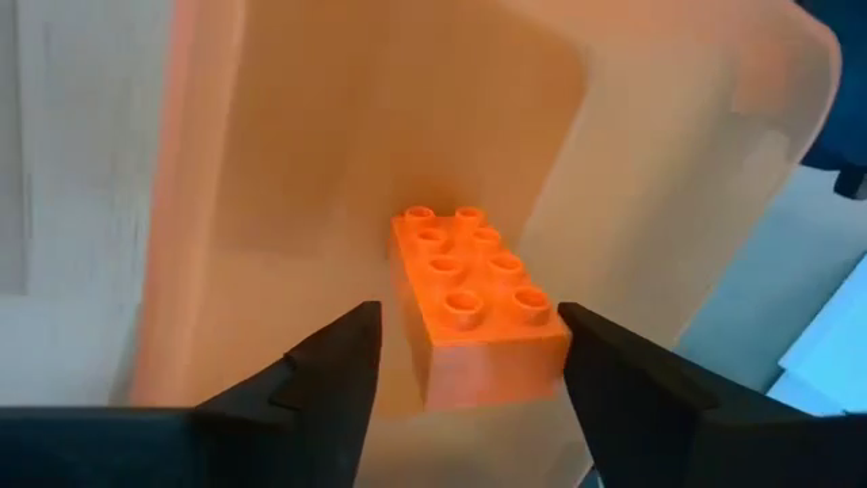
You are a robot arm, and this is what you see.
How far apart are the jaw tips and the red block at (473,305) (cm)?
1.6
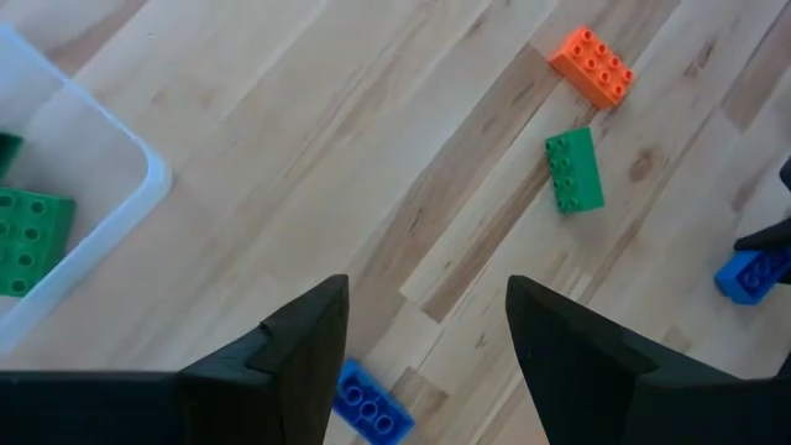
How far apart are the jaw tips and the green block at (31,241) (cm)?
26.4
